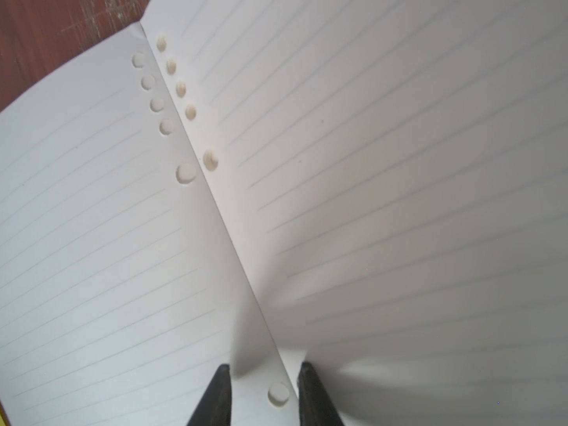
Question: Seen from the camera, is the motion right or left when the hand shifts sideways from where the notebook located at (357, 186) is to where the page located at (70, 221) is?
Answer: left

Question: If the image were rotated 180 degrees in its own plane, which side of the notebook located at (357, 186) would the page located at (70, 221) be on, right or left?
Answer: right

